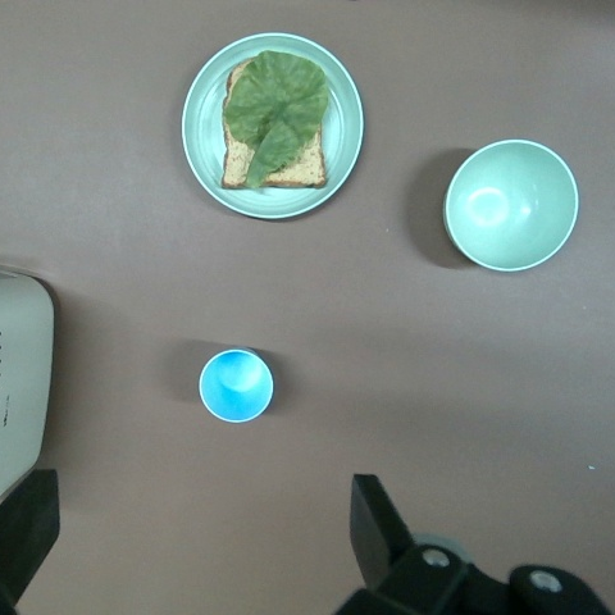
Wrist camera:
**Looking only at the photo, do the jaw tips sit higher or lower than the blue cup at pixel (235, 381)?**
The jaw tips are lower in the photo.

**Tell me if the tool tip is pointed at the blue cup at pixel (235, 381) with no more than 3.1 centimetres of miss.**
Nope

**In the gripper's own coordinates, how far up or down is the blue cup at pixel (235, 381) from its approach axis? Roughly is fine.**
You'd move 2 inches down.

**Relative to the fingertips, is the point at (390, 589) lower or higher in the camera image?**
In the camera image, the point at (390, 589) appears lower than the fingertips.

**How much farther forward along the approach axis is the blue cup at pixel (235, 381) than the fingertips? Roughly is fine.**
17 inches along the approach axis.

